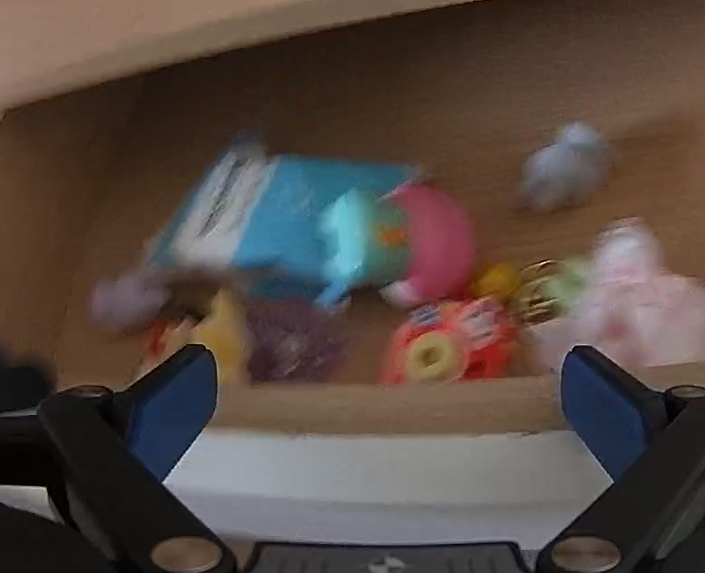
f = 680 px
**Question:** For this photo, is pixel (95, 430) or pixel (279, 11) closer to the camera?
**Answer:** Pixel (95, 430)

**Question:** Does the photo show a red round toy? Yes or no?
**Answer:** Yes

